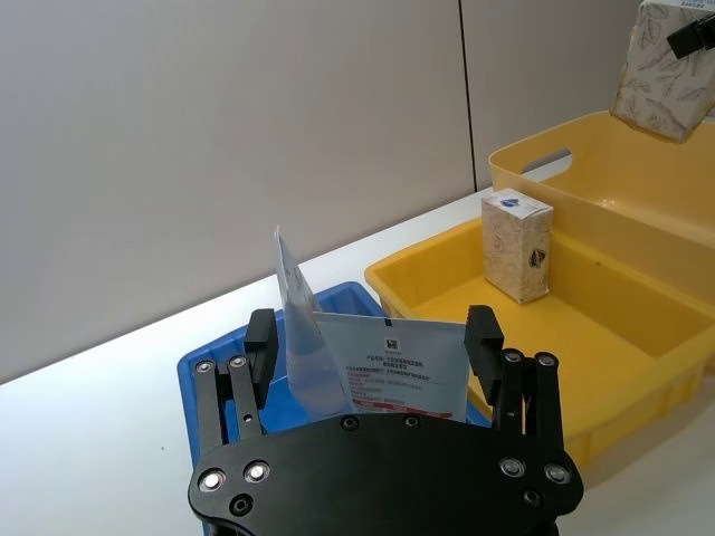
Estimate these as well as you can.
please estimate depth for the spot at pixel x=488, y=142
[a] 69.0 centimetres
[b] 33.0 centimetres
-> a
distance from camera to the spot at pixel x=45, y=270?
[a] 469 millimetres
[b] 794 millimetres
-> a
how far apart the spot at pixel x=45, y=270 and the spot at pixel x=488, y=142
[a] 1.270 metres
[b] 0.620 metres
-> b
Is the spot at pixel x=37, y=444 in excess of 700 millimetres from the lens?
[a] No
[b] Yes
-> a
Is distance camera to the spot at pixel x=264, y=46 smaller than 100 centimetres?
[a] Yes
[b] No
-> a
